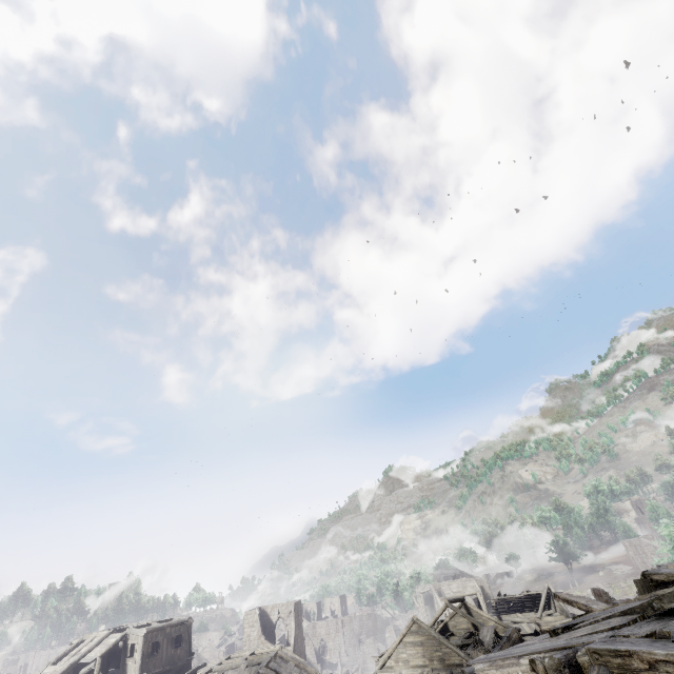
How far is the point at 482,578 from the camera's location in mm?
58500

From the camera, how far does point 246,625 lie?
4131 centimetres

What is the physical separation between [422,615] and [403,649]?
38071 mm

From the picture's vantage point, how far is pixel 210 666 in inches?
1112

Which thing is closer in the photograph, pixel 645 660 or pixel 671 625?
pixel 645 660

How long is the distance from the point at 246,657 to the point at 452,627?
906 inches

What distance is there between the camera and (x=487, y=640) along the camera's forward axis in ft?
98.7

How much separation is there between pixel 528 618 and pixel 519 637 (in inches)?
331

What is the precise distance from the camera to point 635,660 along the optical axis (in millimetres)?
3107

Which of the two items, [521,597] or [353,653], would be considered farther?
[353,653]

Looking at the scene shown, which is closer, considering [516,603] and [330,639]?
[516,603]

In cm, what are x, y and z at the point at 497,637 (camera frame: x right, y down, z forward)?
(1509, 2824, 3166)

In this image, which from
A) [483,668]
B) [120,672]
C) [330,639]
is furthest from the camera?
[330,639]

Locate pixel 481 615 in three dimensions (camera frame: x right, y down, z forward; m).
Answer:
(15.71, 30.22, 36.56)

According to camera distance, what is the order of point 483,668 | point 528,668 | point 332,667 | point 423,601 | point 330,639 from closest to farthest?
point 528,668 → point 483,668 → point 423,601 → point 332,667 → point 330,639

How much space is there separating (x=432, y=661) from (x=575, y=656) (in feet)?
104

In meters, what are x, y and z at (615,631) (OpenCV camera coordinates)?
(3.14, 3.31, 3.79)

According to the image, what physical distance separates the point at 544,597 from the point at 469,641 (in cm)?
1811

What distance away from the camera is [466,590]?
5522 cm

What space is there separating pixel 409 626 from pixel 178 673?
22.0m

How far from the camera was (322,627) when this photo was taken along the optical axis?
232 feet

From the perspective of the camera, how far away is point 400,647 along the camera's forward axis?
1096 inches

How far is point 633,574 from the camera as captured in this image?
72188mm
